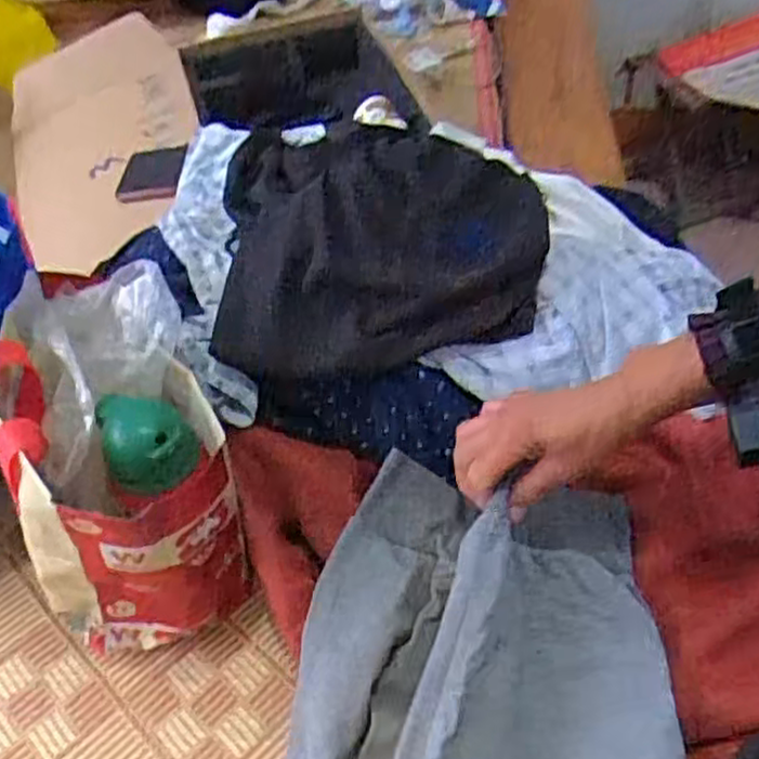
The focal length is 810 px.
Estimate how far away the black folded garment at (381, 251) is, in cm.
61.1
